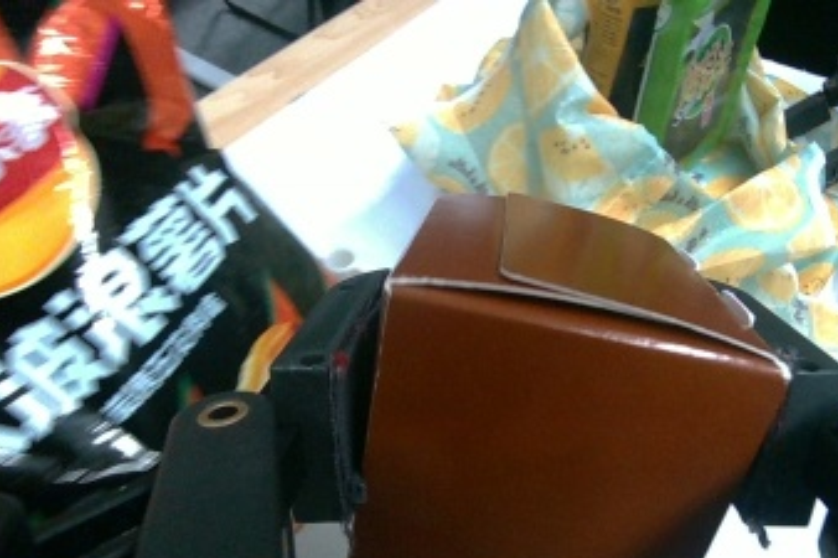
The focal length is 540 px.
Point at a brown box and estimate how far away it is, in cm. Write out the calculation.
Location: (581, 390)
Endpoints: (379, 386), (762, 439)
Span in the image = sqrt((762 - 379)**2 + (439 - 386)**2) = 387 px
True span ~ 5.3 cm
Distance = focal length * true span / span in the image = 540 * 5.3 / 387 = 7.4 cm
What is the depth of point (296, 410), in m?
0.074
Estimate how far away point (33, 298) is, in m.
0.127
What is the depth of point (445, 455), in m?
0.077
